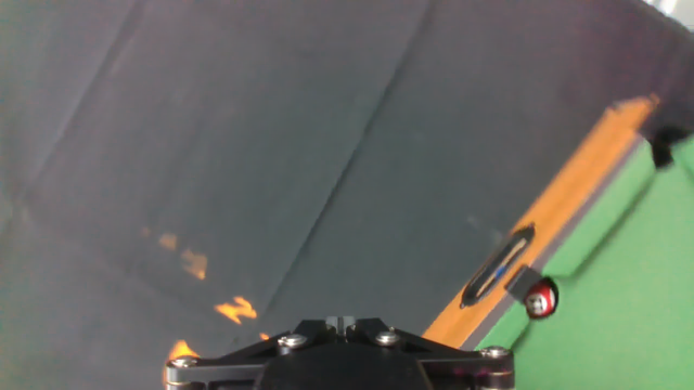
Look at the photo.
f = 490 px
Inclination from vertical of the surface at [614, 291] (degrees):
87 deg
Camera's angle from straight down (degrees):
3 deg
